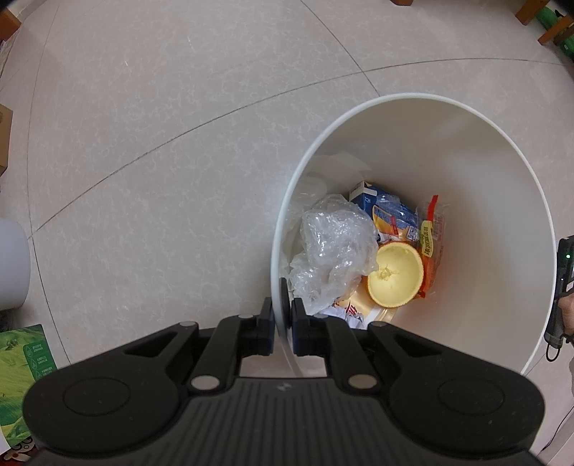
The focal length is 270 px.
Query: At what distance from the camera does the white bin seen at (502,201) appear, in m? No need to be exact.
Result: 0.18 metres
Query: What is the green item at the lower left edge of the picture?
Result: It looks like a green printed bag or packet lying on the floor.
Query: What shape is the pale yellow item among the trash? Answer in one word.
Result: Round
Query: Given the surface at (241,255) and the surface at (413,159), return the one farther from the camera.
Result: the surface at (241,255)
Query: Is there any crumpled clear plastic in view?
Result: Yes, there is a crumpled clear plastic bag in view.
